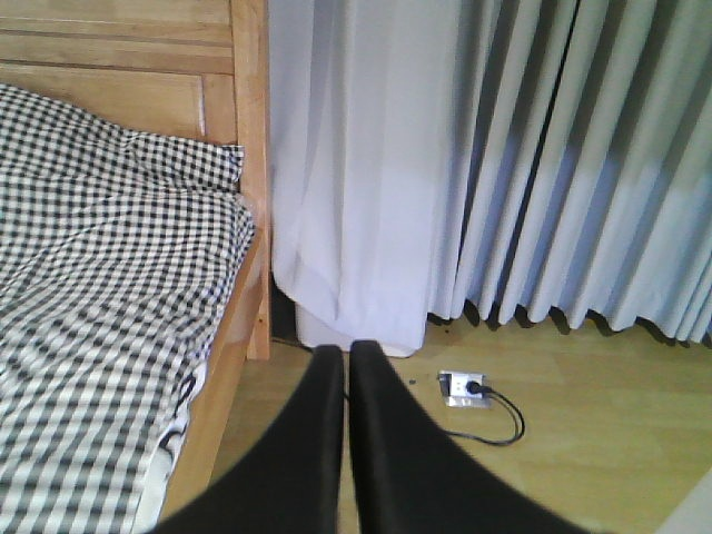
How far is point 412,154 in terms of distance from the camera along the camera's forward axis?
4.171ft

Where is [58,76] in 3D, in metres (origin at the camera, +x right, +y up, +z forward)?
(-0.572, 0.342, 1.118)

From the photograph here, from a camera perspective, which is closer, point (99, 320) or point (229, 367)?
point (99, 320)

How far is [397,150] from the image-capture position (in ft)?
4.160

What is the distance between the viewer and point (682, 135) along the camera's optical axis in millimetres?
1366

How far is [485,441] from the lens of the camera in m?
1.298

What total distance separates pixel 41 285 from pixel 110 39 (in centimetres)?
54.3

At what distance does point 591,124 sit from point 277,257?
82.7 centimetres

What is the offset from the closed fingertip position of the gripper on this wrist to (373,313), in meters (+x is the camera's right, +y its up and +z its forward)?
(0.077, -0.145, 1.301)

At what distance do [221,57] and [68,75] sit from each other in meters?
0.314

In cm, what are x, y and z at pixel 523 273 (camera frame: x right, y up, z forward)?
(50.2, -7.7, 154.2)

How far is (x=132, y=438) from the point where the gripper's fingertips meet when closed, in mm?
522

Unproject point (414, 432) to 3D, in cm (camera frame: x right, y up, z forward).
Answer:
(1.1, -2.8, 8.3)

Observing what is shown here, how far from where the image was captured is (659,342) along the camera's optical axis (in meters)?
1.641

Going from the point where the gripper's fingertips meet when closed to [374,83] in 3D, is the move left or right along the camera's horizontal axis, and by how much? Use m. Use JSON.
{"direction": "right", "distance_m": 0.067}

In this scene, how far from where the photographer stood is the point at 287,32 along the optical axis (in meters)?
1.192

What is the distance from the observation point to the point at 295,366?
1.470 metres

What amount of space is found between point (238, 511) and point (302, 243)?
50.72 inches

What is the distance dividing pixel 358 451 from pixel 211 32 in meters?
1.105

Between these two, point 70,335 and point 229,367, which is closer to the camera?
point 70,335

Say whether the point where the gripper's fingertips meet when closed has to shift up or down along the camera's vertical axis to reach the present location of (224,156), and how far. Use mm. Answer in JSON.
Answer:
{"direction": "up", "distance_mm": 219}

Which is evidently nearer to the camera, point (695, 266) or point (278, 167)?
point (278, 167)

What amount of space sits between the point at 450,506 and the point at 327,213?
1.262 m

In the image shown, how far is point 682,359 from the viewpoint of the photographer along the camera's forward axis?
5.170 ft

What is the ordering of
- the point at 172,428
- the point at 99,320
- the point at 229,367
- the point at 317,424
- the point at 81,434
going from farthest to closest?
the point at 229,367
the point at 99,320
the point at 172,428
the point at 81,434
the point at 317,424

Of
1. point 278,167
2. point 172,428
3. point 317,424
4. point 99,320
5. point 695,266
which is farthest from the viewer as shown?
point 695,266

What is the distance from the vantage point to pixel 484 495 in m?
0.066
